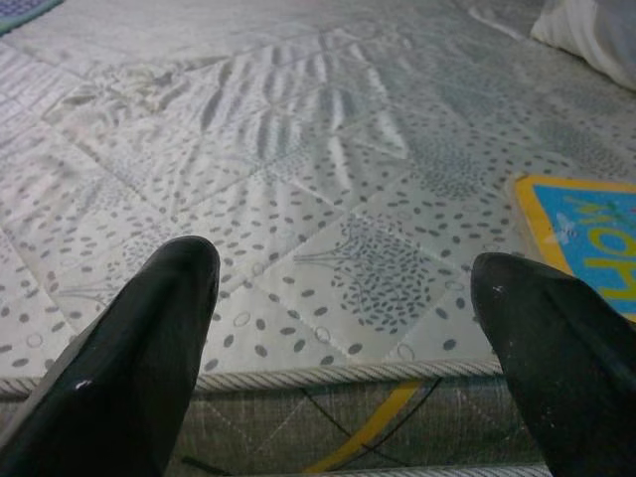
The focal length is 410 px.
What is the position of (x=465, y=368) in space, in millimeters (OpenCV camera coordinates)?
(79, 71, 224)

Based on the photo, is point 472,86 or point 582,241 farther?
point 472,86

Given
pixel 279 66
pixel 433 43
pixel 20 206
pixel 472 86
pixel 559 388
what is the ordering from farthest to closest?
pixel 433 43 > pixel 279 66 > pixel 472 86 > pixel 20 206 > pixel 559 388

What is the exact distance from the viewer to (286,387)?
0.731ft

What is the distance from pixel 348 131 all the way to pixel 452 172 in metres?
0.124

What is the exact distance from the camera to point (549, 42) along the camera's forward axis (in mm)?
639

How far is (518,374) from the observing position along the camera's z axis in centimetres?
8.0

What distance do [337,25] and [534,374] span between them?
0.806 meters

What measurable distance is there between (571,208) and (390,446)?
0.230 meters

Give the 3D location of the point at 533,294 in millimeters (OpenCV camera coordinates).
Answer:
(40, 11, 77)

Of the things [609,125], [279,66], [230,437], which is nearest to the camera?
[230,437]

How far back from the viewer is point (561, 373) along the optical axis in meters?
0.068

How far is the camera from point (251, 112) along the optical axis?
477mm

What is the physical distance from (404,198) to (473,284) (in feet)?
0.800

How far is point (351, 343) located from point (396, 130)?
271 millimetres

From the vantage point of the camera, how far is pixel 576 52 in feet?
1.938

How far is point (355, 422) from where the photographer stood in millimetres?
223

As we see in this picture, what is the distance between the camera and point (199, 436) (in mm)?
224

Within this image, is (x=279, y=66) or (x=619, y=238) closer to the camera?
(x=619, y=238)

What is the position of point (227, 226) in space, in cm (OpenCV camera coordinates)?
(-7.5, -1.0, 32.0)

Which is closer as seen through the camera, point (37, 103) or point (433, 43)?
point (37, 103)

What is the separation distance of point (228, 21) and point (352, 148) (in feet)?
1.837

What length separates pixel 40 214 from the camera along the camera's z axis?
34.3cm
